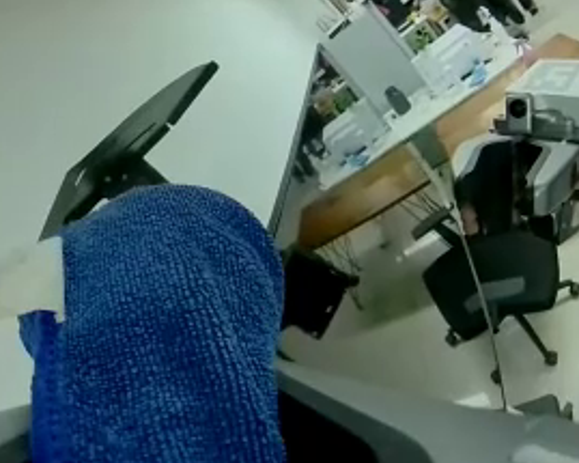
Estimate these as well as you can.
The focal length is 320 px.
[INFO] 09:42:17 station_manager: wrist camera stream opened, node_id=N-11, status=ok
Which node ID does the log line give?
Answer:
N-11
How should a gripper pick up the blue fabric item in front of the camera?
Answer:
Pinch a fold of the soft fabric firmly and lift it slowly so it doesn't slip or snag.
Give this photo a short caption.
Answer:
A tilted close-up of blue textured fabric, with office desks and chairs in the background.
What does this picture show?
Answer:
A piece of blue textured fabric fills the lower left in front of a pale surface, with a dark flat object behind it and a tilted view of an office with desks, black chairs and equipment on the right.
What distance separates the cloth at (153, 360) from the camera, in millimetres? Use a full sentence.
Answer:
The photo places the cloth at (153, 360) at a depth of 65mm.
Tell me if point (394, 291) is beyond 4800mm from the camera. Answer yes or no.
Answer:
no
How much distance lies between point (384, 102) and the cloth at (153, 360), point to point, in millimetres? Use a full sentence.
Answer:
The 3D distance between point (384, 102) and the cloth at (153, 360) comes to 2993mm.
